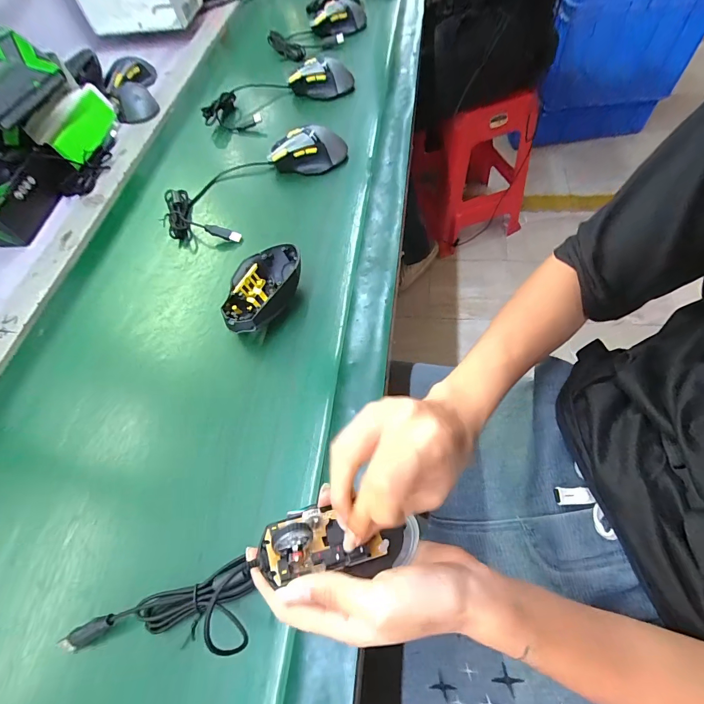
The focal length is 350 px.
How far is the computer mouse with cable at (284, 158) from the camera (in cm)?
52.9
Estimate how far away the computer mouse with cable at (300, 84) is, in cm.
65.4
